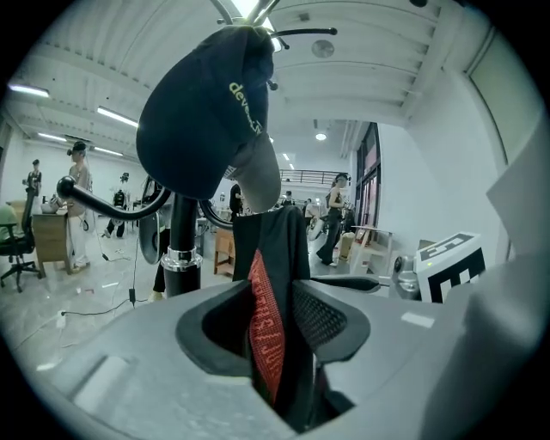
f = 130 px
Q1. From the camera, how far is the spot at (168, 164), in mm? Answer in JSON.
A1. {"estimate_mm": 86}

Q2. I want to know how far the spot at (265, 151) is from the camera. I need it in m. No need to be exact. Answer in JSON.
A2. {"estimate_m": 0.19}

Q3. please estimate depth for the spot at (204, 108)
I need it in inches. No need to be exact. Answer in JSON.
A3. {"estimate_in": 3}

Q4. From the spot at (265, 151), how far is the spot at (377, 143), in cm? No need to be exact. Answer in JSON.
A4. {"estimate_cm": 418}

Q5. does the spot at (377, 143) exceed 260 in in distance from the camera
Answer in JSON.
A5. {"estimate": false}

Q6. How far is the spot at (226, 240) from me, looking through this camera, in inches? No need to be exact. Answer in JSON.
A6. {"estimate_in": 68}

